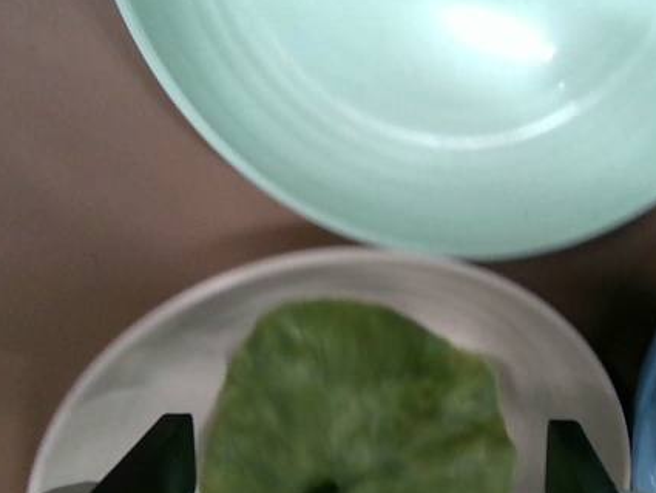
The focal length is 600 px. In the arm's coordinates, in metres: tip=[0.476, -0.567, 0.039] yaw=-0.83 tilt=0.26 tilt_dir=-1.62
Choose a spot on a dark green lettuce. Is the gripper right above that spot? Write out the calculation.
Dark green lettuce: pixel (358, 445)
Going straight down, the gripper lands at: (363, 408)
Offset right in the picture ~ -0.002 m
Offset up in the picture ~ -0.011 m
Picture right, in the arm's axes = (cos(yaw), sin(yaw)) = (cos(-0.83), sin(-0.83)) = (0.675, -0.738)
Picture up, in the arm's axes = (-sin(yaw), cos(yaw)) = (0.738, 0.675)
Move = offset right * picture right + offset up * picture up = -0.002 * (0.675, -0.738) + (-0.011) * (0.738, 0.675) = (-0.009, -0.006) m
New position = tip + move = (0.476, -0.567) + (-0.009, -0.006) = (0.467, -0.573) m
Distance to move = sqrt((-0.009)**2 + (-0.006)**2) = 0.011 m
Lined up (within 0.02 m)? 0.011 < 0.02, so yes
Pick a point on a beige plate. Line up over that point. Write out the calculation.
Beige plate: pixel (158, 354)
Going straight down, the gripper lands at: (363, 408)
Offset right in the picture ~ -0.061 m
Offset up in the picture ~ 0.016 m
Picture right, in the arm's axes = (cos(yaw), sin(yaw)) = (cos(-0.83), sin(-0.83)) = (0.675, -0.738)
Picture up, in the arm's axes = (-sin(yaw), cos(yaw)) = (0.738, 0.675)
Move = offset right * picture right + offset up * picture up = -0.061 * (0.675, -0.738) + 0.016 * (0.738, 0.675) = (-0.029, 0.056) m
New position = tip + move = (0.476, -0.567) + (-0.029, 0.056) = (0.447, -0.511) m
Distance to move = sqrt((-0.029)**2 + 0.056**2) = 0.063 m
Lined up to begin with (within 0.02 m)? 0.063 >= 0.02, so no
